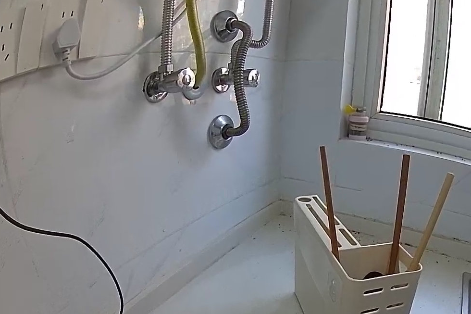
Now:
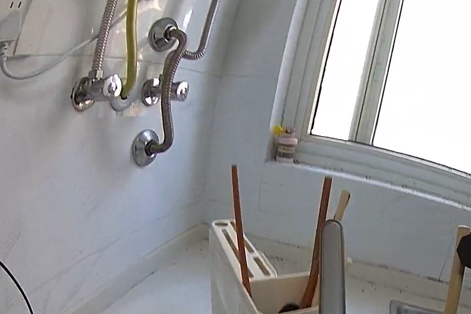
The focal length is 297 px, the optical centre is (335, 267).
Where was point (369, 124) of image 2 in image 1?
[436, 101]
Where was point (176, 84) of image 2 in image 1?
[247, 71]
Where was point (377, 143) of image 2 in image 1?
[445, 118]
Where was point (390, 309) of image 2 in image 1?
[462, 281]
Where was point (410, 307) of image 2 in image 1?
out of view
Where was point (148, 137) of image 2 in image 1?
[223, 122]
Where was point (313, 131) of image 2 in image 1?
[383, 108]
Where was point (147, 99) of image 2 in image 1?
[218, 87]
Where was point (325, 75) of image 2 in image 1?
[388, 54]
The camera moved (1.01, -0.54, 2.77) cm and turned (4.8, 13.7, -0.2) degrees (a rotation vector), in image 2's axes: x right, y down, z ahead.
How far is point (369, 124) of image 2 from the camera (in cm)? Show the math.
In image 1: (436, 101)
Lens distortion: too large to triangulate
Depth by eye ~ 64.1 cm
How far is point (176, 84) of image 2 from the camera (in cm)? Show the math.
In image 1: (247, 71)
Lens distortion: too large to triangulate
Depth by eye ~ 34.3 cm
